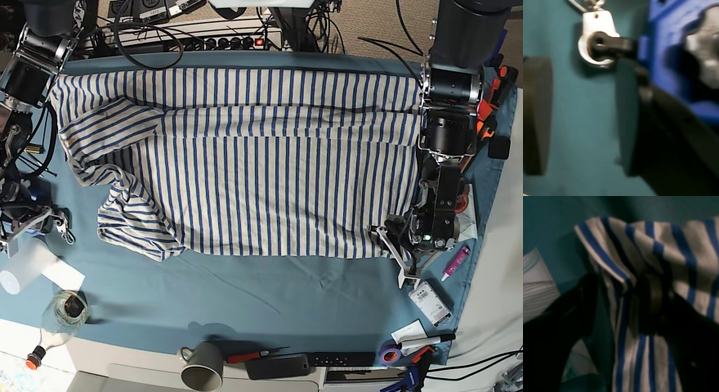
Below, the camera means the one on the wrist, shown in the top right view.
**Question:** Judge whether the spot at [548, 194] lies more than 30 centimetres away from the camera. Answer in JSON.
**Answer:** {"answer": false}

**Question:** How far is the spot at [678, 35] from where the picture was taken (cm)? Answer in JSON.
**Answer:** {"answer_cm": 20.5}

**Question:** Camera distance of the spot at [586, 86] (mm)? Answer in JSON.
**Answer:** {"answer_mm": 225}

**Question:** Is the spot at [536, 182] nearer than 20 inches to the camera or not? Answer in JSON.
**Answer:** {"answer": true}

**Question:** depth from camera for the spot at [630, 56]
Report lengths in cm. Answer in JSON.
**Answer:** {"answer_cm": 21.2}

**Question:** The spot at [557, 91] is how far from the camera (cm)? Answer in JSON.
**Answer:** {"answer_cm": 22.0}

